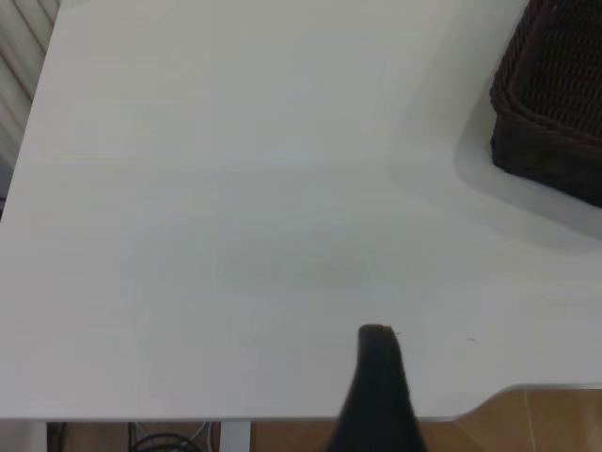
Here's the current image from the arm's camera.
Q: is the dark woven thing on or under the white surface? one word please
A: on
Q: Depth estimate for the surface at [317, 189], please.
A: 54.5cm
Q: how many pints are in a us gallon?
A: 8 pints
Q: From the camera, how far is the point at [546, 424]?
A: 122.7cm
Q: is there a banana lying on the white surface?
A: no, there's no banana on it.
Q: Are the camera and the surface at [47, 204] less than 20cm apart? Yes or no?
A: No
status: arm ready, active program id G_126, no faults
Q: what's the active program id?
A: G_126
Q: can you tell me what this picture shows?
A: a mostly empty white tabletop with part of a dark woven basket at the upper right, a dark gripper tip at the bottom, and some cables below the table's edge.
